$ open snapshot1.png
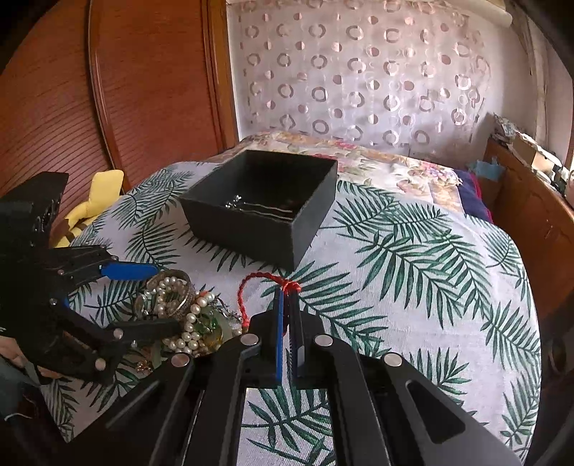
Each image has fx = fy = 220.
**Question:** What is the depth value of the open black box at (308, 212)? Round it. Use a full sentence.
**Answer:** The distance from the camera to the open black box at (308, 212) is 19 centimetres.

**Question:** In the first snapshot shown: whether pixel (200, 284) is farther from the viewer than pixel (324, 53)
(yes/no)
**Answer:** no

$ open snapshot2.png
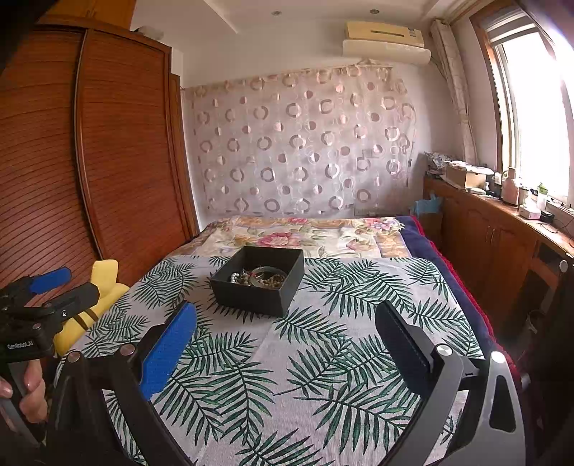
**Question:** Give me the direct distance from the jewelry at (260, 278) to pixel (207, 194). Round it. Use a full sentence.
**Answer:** The distance separating the jewelry at (260, 278) and pixel (207, 194) is roughly 217 centimetres.

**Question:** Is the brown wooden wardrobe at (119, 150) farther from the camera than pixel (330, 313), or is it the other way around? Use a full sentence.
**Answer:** Measured from the camera, the farther of the brown wooden wardrobe at (119, 150) and pixel (330, 313) is the brown wooden wardrobe at (119, 150).

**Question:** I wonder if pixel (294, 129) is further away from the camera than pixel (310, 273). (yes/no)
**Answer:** yes

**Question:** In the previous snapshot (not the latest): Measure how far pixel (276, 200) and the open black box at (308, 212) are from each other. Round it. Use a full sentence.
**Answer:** The segment joining pixel (276, 200) and the open black box at (308, 212) has a length of 9 centimetres.

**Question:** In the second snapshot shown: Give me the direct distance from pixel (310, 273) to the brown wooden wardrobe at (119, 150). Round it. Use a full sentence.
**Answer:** The actual distance between pixel (310, 273) and the brown wooden wardrobe at (119, 150) is close to 107 centimetres.

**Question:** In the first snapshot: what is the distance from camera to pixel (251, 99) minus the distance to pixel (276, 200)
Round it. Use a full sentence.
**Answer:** The front-to-back separation from pixel (276, 200) back to pixel (251, 99) is 160 centimetres.

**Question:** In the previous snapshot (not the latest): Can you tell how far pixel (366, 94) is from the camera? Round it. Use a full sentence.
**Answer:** From the lens, pixel (366, 94) is about 147 centimetres away.

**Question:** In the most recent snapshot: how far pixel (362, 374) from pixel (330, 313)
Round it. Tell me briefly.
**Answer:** Straight-line distance, pixel (362, 374) to pixel (330, 313): 12 centimetres.

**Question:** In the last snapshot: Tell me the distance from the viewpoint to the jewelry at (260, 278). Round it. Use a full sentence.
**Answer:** Measured from the camera, the jewelry at (260, 278) is 39 centimetres away.

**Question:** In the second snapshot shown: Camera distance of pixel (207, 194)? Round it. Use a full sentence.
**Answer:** In camera coordinates, pixel (207, 194) has a depth of 231 centimetres.

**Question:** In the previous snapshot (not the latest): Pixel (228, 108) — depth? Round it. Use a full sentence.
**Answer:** Pixel (228, 108) lies at roughly 187 centimetres from the camera.

